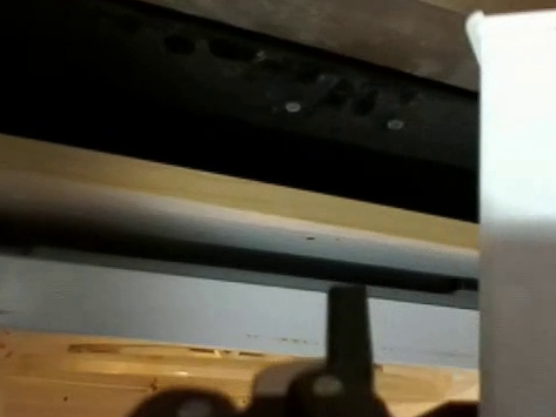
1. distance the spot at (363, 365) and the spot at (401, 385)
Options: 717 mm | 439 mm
439 mm
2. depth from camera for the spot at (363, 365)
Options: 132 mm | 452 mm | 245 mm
132 mm
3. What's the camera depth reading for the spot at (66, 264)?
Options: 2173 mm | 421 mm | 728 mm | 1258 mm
421 mm
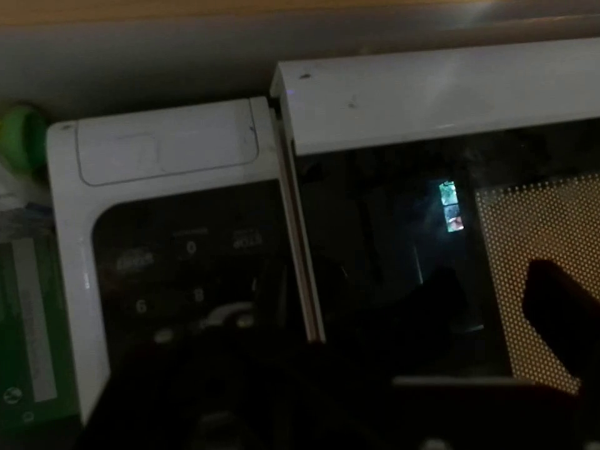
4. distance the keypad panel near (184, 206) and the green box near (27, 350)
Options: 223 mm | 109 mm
223 mm
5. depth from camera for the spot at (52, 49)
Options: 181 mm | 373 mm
181 mm
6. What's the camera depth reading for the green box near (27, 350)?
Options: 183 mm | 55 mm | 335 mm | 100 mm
335 mm
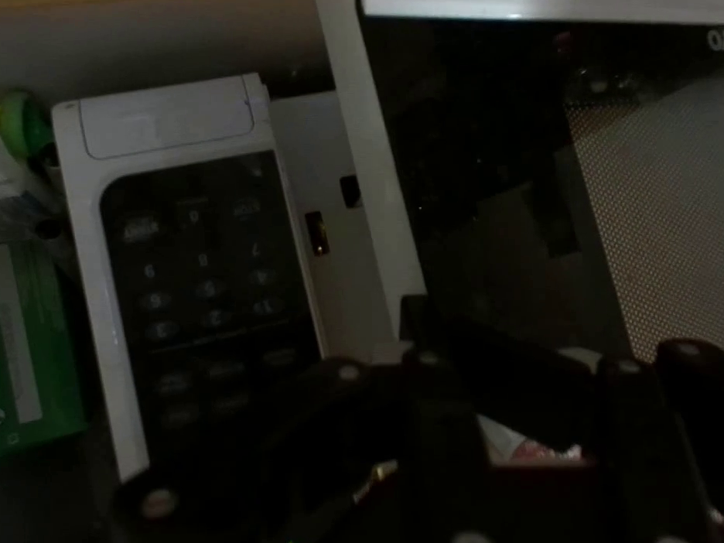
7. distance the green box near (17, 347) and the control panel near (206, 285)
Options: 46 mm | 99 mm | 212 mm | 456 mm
212 mm
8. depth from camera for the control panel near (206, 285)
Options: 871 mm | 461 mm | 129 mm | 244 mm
244 mm
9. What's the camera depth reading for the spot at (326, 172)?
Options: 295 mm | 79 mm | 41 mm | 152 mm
295 mm
